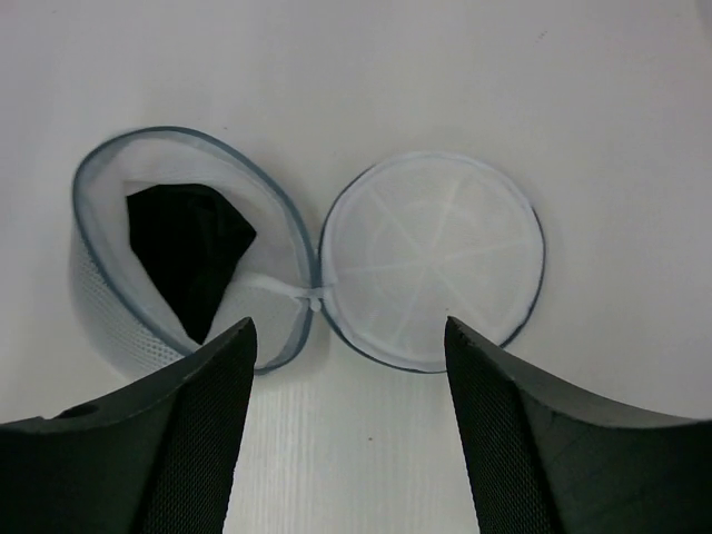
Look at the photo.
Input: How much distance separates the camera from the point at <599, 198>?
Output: 318 mm
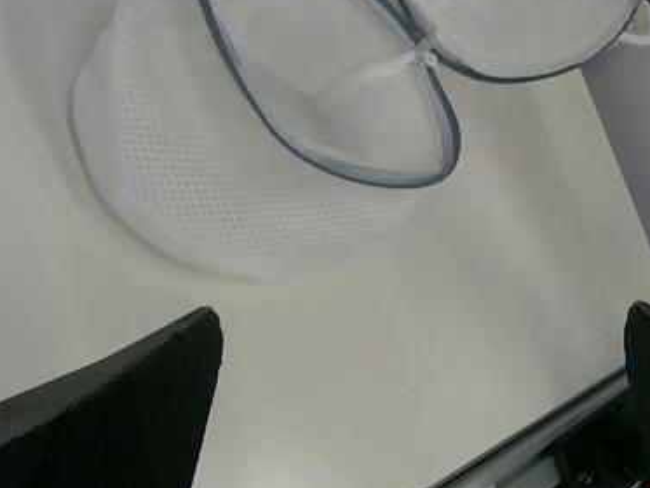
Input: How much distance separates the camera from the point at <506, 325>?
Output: 552 mm
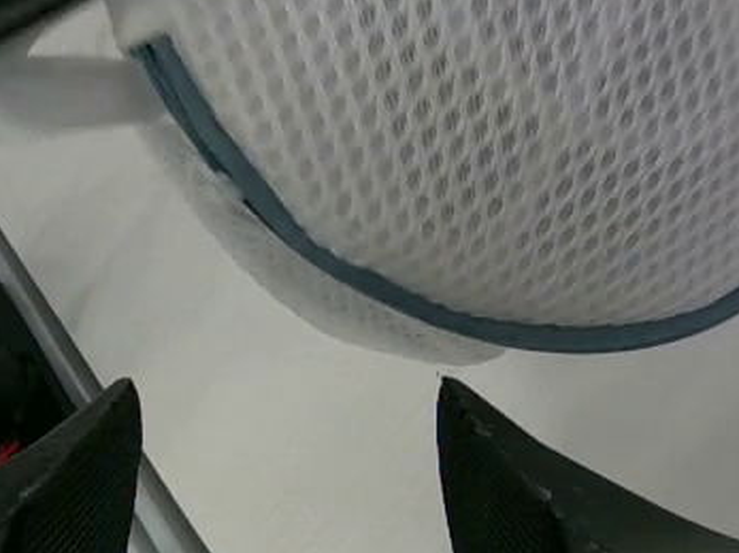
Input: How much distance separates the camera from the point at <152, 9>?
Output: 124 mm
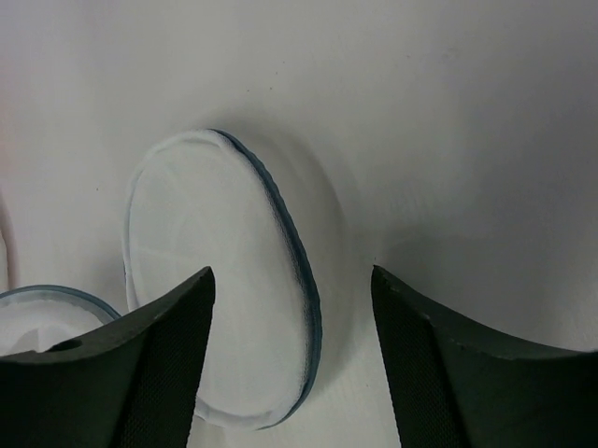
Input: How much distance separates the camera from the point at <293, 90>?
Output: 169 mm
